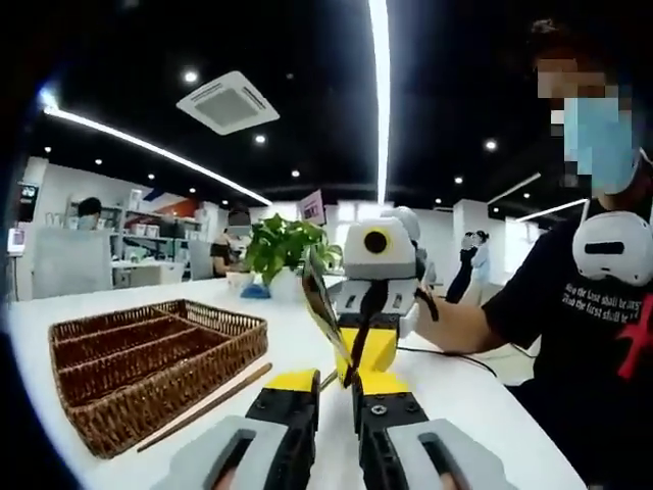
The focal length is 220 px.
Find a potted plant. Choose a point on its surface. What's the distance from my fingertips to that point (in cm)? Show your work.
Where the fingertips would meet: at (333, 347), depth ≈ 12.4 cm
Potted plant: at (280, 240), depth ≈ 71.5 cm
Ahead = object depth - fingertip depth = 71.5 - 12.4 = 59.1 cm
Right of the fingertips ≈ -19.3 cm
Down from the fingertips ≈ -13.3 cm
Distance = sqrt(ahead^2 + right^2 + down^2) = sqrt(59.1^2 + (-19.3)^2 + (-13.3)^2) = 63.6 cm
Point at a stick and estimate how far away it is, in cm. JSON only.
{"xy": [263, 370], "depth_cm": 26.3}
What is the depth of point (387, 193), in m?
4.525
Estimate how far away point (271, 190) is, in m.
4.711
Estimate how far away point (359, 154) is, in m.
3.185
